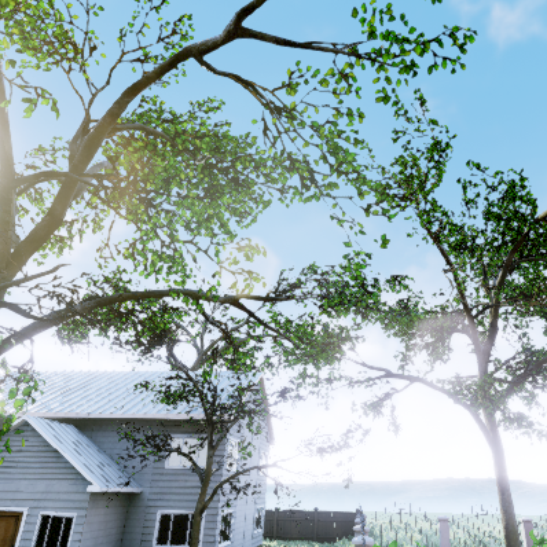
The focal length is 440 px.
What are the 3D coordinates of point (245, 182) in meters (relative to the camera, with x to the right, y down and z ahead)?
(-0.62, -2.38, 12.18)

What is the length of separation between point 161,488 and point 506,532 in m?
14.0

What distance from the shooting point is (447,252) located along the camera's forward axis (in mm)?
18065

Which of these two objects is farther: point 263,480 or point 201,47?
point 263,480

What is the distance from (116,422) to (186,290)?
497 inches

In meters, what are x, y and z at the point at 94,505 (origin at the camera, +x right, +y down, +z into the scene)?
(-6.31, 8.45, 16.41)

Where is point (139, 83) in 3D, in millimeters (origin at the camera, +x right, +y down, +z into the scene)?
(-2473, -3630, 9275)

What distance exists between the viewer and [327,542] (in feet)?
89.9

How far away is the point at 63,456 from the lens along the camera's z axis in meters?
17.1

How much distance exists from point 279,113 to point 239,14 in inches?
67.0

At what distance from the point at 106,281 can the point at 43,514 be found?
9276 millimetres

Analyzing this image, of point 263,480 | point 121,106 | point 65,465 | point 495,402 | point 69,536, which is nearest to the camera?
point 121,106

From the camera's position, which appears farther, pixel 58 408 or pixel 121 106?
pixel 58 408

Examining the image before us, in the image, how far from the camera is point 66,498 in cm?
1634

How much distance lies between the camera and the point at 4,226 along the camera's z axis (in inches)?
396

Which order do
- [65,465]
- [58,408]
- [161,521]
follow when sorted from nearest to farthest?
[65,465] → [161,521] → [58,408]

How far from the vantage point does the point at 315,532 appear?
27.7 m

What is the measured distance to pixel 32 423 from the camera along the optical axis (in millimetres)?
17580

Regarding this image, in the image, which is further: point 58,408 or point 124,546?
point 58,408

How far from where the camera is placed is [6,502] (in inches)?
657

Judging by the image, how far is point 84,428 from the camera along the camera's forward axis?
20562 millimetres

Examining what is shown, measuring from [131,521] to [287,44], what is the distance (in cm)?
1856

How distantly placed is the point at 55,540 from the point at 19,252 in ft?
37.1
